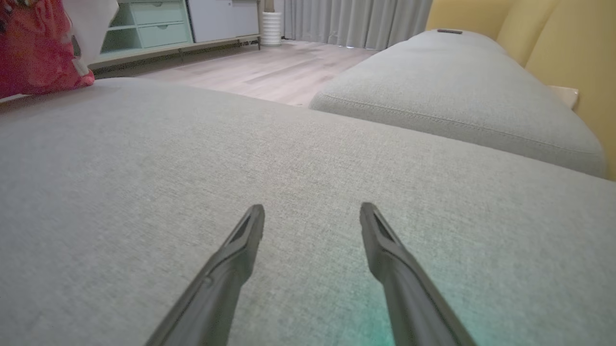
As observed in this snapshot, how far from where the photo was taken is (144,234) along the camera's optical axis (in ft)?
0.412

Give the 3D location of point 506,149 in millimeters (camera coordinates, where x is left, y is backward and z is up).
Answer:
(-330, -387, 72)

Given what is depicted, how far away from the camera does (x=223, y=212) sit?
0.139 m

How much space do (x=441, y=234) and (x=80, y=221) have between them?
20.6 cm

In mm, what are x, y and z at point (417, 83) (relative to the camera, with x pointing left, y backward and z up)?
(-225, -485, 225)

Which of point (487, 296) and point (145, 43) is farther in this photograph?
point (145, 43)

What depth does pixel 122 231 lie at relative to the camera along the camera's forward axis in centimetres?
12.7

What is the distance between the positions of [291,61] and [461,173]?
8.371 feet

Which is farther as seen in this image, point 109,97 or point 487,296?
point 109,97

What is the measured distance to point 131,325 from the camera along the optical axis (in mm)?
92

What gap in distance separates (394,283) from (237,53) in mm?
3106

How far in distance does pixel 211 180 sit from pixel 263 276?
3.31 inches

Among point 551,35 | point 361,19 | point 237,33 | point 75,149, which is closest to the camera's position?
point 75,149

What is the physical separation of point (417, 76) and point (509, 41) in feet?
5.023

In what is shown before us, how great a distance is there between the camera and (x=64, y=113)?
10.28 inches

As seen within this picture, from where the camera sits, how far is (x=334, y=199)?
0.493 feet

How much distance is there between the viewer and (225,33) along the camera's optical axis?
7.598 ft

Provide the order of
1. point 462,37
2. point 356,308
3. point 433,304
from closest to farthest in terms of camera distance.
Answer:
1. point 433,304
2. point 356,308
3. point 462,37

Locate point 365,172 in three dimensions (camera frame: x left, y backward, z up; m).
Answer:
(-0.043, -0.177, 0.015)

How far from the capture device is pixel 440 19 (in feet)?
6.895

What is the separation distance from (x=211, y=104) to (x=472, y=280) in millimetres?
313

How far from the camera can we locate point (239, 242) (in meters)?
0.085

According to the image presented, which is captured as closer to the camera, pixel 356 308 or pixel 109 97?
pixel 356 308
